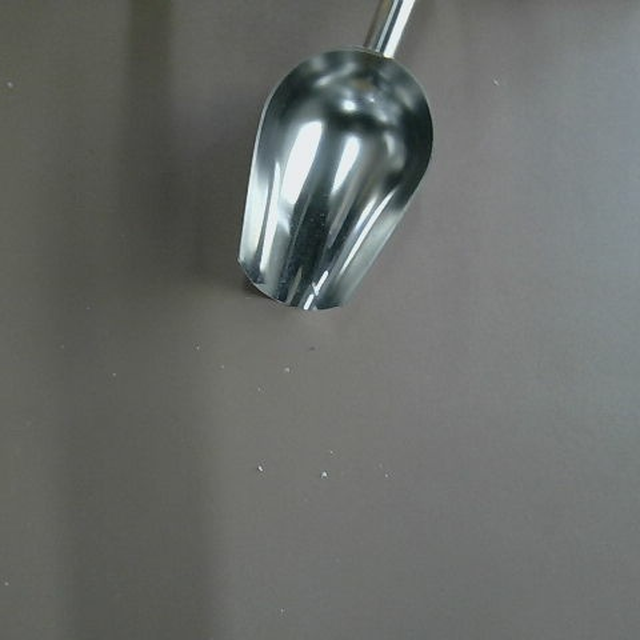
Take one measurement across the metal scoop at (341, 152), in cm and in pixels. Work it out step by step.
Actual size ≈ 15.2 cm
Endpoints: (309, 308), (365, 40)
Size in pixels = sqrt((365 - 309)^2 + (308 - 40)^2) = 274 px
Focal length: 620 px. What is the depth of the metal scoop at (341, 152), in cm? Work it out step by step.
Distance = focal length * actual size / size in pixels = 620 * 15.2 / 274 = 34.4 cm
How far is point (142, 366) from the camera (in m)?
0.380
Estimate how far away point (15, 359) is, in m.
0.381
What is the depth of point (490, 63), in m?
0.379
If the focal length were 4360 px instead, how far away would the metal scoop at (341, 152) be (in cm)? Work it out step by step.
Distance = focal length * actual size / size in pixels = 4360 * 15.2 / 274 = 241.9 cm
